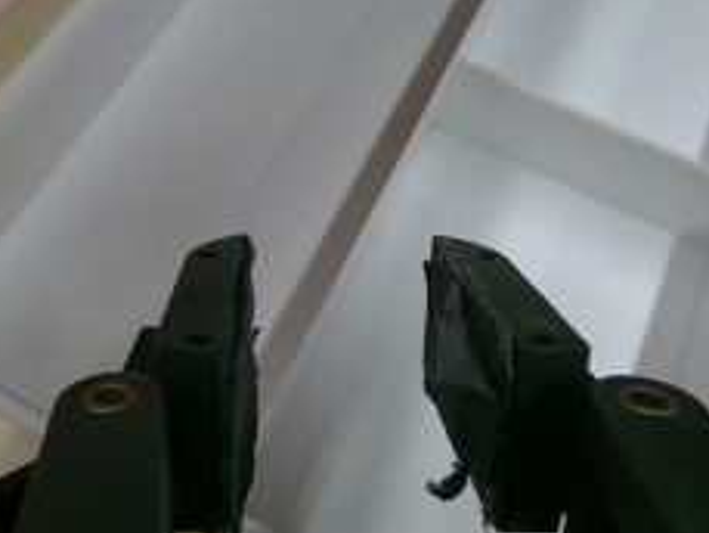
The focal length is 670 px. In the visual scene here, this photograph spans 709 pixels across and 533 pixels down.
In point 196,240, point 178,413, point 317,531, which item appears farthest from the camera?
point 196,240

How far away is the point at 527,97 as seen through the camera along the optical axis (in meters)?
0.155

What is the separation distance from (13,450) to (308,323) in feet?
0.462

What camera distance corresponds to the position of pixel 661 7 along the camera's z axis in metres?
0.197

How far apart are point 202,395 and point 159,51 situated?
127 millimetres

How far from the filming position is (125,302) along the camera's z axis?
0.479 feet

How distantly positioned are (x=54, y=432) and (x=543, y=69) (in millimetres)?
159

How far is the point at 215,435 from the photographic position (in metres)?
0.075

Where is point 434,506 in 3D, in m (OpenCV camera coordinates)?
(0.016, 0.049, 0.139)

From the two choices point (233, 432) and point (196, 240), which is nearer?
point (233, 432)

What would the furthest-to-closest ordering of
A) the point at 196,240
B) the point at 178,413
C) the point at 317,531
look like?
the point at 196,240, the point at 317,531, the point at 178,413

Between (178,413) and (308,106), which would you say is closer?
(178,413)

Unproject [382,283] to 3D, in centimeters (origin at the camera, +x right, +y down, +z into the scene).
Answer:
(0.6, 0.4, 15.6)

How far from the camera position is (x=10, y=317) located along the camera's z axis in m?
0.140

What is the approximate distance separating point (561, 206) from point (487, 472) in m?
0.104

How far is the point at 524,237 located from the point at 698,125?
0.058m

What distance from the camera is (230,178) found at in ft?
0.532

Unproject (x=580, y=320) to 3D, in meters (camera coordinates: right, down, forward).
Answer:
(0.051, 0.012, 0.158)

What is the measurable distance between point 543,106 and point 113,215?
4.02 inches

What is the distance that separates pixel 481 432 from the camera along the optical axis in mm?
81

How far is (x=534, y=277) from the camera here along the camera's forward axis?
0.528ft

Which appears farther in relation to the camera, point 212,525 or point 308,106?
point 308,106

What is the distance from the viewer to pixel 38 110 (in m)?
0.144
